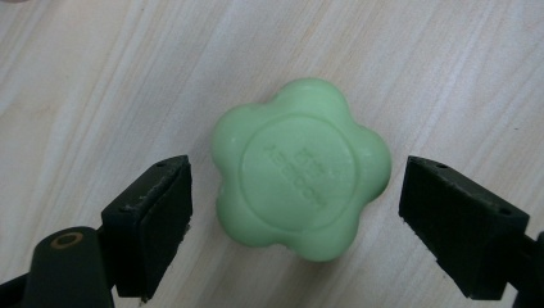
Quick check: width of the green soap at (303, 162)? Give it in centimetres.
6.1 cm
